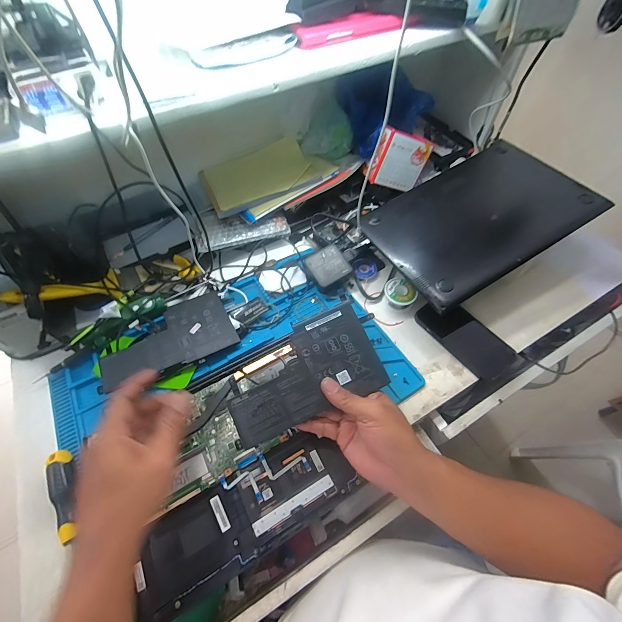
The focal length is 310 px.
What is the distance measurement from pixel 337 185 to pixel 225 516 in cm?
58.1

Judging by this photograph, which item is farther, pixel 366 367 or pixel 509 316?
pixel 509 316

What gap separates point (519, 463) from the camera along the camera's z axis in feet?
3.416

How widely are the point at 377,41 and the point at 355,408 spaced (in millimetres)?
503

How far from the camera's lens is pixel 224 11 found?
1.462ft

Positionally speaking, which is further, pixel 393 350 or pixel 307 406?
pixel 393 350

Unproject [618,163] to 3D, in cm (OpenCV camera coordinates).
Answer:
(103.1, -49.6, 102.8)

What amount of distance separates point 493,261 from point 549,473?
91.2 centimetres

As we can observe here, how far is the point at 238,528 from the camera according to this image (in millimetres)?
355

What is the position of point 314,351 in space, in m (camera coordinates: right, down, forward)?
(0.004, 0.051, 0.382)

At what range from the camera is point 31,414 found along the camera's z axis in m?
0.444

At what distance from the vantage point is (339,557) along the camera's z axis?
0.362 metres

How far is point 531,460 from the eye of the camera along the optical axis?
104.1cm

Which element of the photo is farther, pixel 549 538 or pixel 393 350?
pixel 393 350

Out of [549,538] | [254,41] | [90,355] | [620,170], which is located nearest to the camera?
[549,538]

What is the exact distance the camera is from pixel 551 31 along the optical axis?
13.85 inches

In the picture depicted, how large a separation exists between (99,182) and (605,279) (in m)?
0.909

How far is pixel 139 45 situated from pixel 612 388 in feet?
5.663

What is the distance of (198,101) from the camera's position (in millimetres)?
371

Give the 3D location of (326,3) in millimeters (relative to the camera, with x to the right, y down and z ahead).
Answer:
(23, -442, 440)

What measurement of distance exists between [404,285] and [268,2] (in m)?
0.458

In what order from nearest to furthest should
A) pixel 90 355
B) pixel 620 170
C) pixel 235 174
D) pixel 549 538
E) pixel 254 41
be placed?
pixel 549 538 < pixel 254 41 < pixel 90 355 < pixel 235 174 < pixel 620 170

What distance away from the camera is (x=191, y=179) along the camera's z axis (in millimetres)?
619
